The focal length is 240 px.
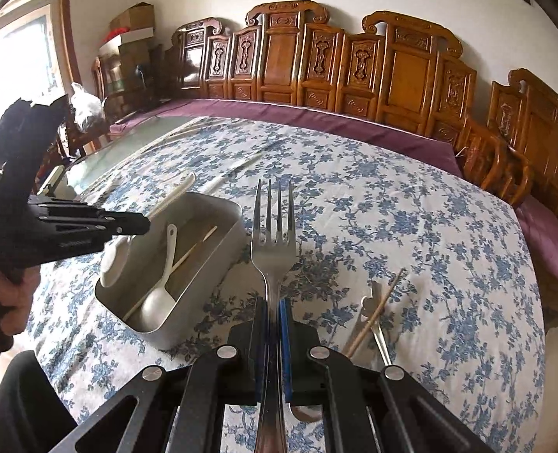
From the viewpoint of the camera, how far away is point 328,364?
0.069 metres

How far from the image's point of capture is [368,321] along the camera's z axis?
244mm

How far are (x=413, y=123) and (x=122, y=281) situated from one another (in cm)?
128.3

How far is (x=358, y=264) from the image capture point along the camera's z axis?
312 mm

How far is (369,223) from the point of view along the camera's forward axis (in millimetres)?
370

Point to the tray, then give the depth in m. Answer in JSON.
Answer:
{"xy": [211, 210], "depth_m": 0.351}

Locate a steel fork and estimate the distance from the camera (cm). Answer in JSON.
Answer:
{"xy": [273, 249], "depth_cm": 14.4}

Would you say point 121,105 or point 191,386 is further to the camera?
point 121,105

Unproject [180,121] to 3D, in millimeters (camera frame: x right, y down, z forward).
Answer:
(-358, -398, 778)

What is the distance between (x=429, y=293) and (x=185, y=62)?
1.979m

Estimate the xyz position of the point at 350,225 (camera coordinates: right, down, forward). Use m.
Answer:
(0.112, -0.002, 0.367)

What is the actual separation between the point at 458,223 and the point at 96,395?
64.4cm

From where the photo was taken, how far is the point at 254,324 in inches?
3.71

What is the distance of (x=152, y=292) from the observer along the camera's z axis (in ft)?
0.812

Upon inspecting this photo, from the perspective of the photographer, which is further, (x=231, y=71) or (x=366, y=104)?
(x=231, y=71)

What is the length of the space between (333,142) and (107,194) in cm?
57.6

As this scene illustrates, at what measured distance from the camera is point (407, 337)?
9.14 inches

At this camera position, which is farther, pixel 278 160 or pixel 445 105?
pixel 445 105

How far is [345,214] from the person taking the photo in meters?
0.386
